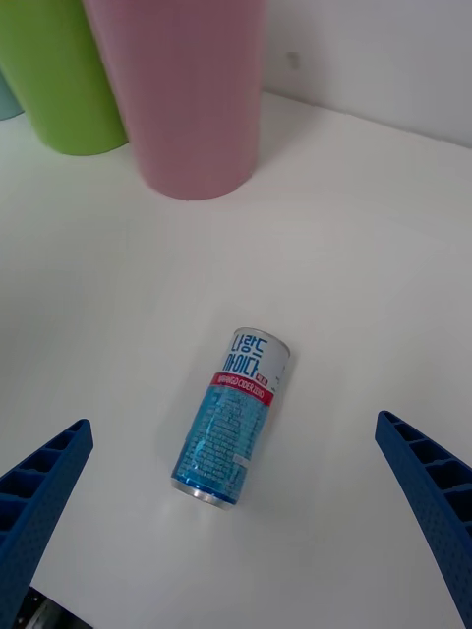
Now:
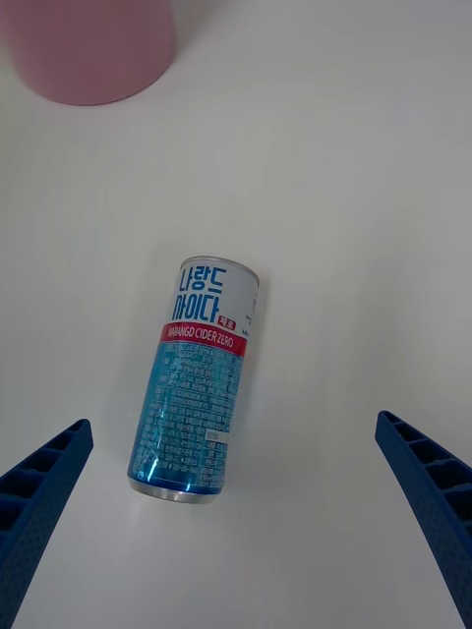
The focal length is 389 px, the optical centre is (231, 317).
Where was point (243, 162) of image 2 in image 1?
[293, 259]
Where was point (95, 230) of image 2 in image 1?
[175, 292]
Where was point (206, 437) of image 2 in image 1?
[234, 460]
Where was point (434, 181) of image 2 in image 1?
[441, 297]
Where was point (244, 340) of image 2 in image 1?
[271, 394]
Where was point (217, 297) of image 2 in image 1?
[258, 360]
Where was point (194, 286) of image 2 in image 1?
[242, 349]
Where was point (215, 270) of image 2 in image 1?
[260, 340]
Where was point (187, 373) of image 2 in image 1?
[227, 410]
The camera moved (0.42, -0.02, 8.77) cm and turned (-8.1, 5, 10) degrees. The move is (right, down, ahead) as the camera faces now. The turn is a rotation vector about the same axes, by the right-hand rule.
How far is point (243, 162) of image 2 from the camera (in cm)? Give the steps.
In image 1: (293, 259)
Lens distortion: small
With the camera's turn undone = (293, 259) rotated by (8.1, -5, -10) degrees = (244, 195)
Parallax in y = 195 - 162 = 33 px
Pixels from centre = 195 - 317 = -122 px
Depth = (focal length * move down - pixels from centre * move ahead) / parallax = (389 * (-0.02) - (-122) * 8.77) / 33 = (-7.78 - (-1069.94)) / 33 = 1062.16 / 33 = 32.2 cm
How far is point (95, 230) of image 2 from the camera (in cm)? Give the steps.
In image 1: (175, 292)
Lens distortion: small
With the camera's turn undone = (175, 292) rotated by (8.1, -5, -10) degrees = (130, 249)
Parallax in x = 130 - 95 = 35 px
Pixels from centre = 130 - 231 = -101 px
Depth = (focal length * move right - pixels from centre * move ahead) / parallax = (389 * 0.42 - (-101) * 8.77) / 35 = (163.38 - (-885.77)) / 35 = 1049.15 / 35 = 30.0 cm
